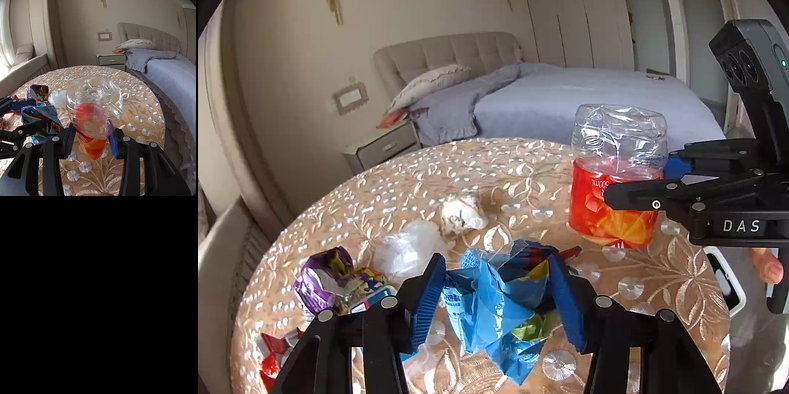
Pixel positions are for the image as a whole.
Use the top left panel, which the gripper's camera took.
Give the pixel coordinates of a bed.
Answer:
(174,78)

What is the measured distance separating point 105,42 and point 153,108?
1699mm

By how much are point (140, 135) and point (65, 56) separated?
1663 millimetres

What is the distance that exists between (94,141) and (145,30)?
217.0cm

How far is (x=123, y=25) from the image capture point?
1.298 m

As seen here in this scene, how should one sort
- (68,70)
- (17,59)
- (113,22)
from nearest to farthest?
(68,70) < (17,59) < (113,22)

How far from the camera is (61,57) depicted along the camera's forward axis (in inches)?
50.49

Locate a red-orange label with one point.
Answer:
[93,114]

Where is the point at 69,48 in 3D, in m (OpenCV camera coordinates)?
(-0.512, -0.921, 1.486)

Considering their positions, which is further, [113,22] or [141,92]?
[113,22]

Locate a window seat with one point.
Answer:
[20, 71]

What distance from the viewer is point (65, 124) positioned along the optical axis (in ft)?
0.731

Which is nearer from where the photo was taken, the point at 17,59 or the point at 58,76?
the point at 58,76

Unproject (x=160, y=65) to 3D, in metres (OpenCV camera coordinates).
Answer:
(0.653, -0.331, 0.754)

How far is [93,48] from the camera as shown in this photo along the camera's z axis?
1.588 m

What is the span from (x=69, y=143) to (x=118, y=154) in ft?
0.148

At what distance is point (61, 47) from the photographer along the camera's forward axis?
4.224 ft

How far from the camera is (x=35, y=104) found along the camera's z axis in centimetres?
16.2

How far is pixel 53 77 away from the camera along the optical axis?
0.500 m

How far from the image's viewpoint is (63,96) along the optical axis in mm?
260
